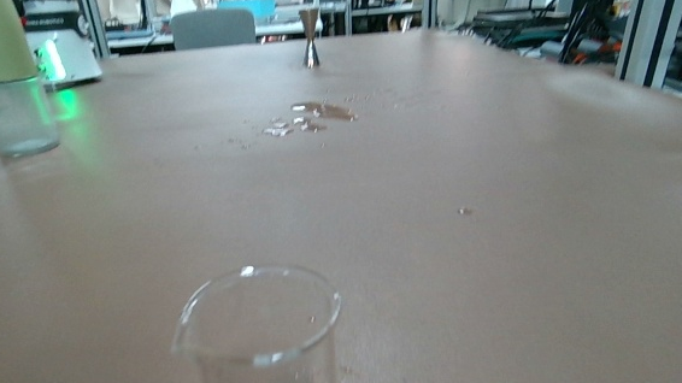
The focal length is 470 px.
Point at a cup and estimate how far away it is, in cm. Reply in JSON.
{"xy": [257, 325], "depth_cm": 23.4}
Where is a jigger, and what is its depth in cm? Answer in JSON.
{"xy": [309, 15], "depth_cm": 102.1}
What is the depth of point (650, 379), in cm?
18.4
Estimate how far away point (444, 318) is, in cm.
22.8
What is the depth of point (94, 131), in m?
0.632
